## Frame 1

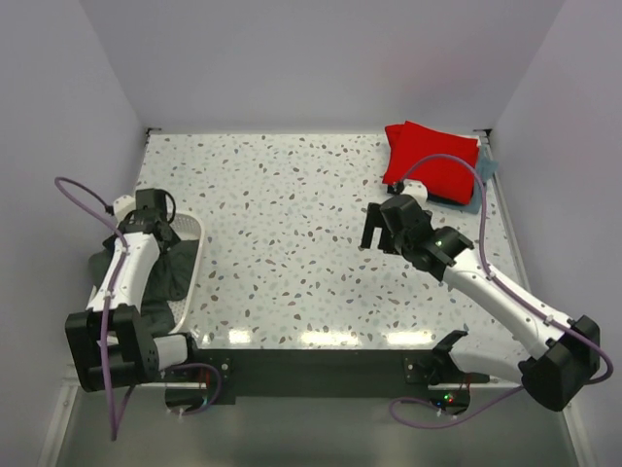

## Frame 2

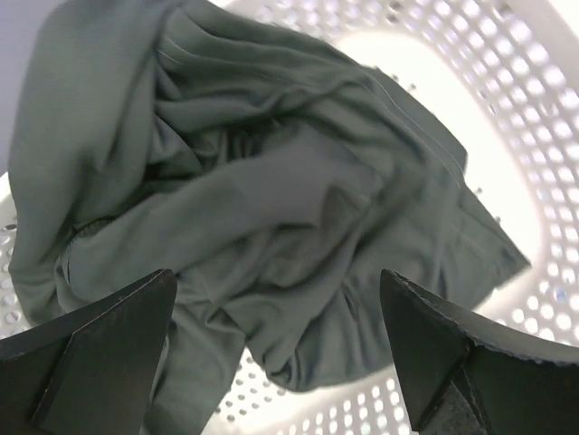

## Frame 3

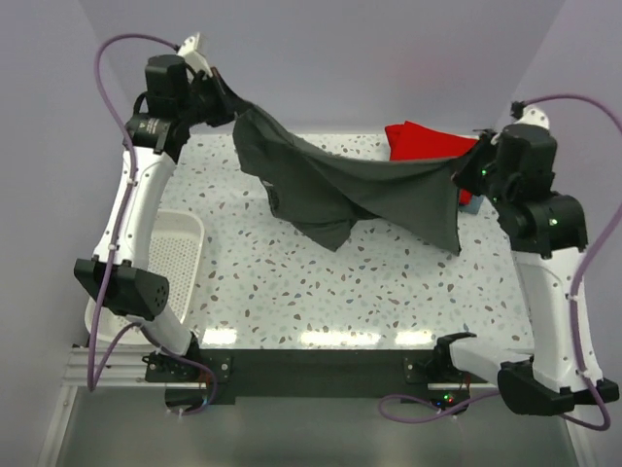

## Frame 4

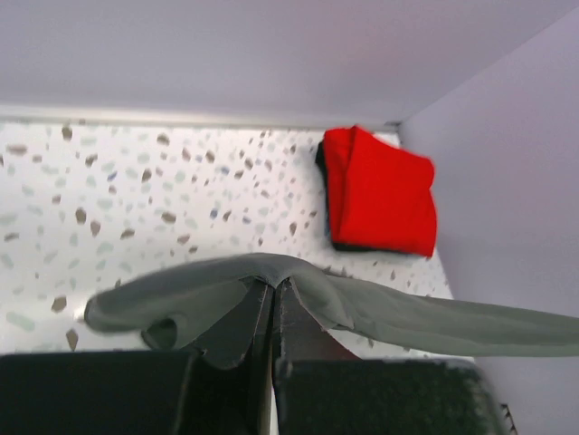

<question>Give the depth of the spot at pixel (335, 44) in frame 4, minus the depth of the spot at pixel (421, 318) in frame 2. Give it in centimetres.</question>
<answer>43.7 cm</answer>
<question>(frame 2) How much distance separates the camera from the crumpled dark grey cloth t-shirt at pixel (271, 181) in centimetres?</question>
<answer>18.0 cm</answer>
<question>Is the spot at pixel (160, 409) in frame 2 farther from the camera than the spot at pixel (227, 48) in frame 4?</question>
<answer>no</answer>
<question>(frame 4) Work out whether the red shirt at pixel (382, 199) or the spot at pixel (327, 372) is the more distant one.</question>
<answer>the red shirt at pixel (382, 199)</answer>
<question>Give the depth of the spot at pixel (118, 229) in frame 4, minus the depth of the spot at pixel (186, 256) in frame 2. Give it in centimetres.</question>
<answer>28.0 cm</answer>
